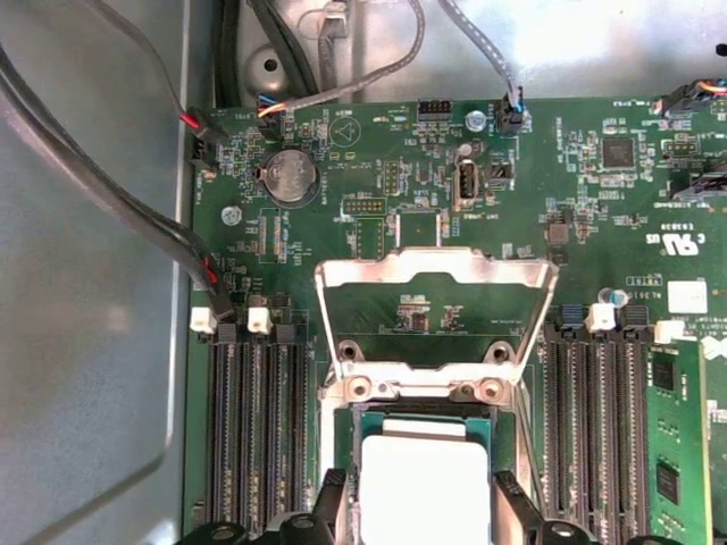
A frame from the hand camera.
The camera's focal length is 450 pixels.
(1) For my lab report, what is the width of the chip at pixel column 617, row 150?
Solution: about 11 millimetres
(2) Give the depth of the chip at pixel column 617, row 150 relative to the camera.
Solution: about 166 millimetres
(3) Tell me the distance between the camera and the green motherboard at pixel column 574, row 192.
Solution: about 167 millimetres
